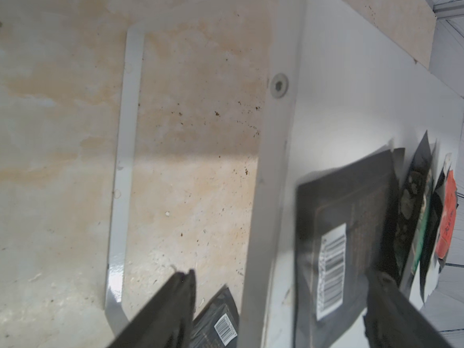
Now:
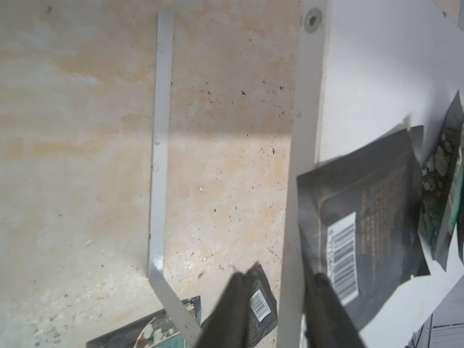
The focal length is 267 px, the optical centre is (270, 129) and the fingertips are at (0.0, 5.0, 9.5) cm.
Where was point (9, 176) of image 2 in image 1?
out of view
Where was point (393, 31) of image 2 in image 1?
[362, 88]
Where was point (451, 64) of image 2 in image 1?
[419, 109]
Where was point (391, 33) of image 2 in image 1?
[360, 91]
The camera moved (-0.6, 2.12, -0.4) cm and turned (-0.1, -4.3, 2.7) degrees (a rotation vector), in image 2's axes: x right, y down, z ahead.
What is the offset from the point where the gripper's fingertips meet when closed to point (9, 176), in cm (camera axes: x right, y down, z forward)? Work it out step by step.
In image 1: out of view, so can't triangulate
Depth by eye: about 15.8 cm
Right of the camera: about -15.6 cm
Down from the camera: about 2.6 cm
Offset = (right, down, depth) - fingertips = (-15.6, 2.6, 15.8) - (0.0, 5.0, 9.5) = (-15.6, -2.4, 6.3) cm
Between the fingers? no
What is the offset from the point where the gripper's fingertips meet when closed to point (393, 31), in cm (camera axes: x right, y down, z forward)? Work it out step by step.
In image 1: (362, 88)
Lens distortion: small
Without the rotation = (362, 88) rotated by (0.1, 4.3, -2.7) degrees = (383, 81)
Parallax in y = 81 - 31 = 50 px
Pixels from centre = 81 - 129 = -48 px
Depth = (focal length * move down - pixels from centre * move ahead) / parallax = (267 * 2.12 - (-48) * (-0.4)) / 50 = (566.04 - 19.2) / 50 = 546.84 / 50 = 10.9 cm
Right of the camera: about 5.0 cm
Down from the camera: about -3.7 cm
Offset = (right, down, depth) - fingertips = (5.0, -3.7, 10.9) - (0.0, 5.0, 9.5) = (5.0, -8.7, 1.4) cm
Between the fingers? no
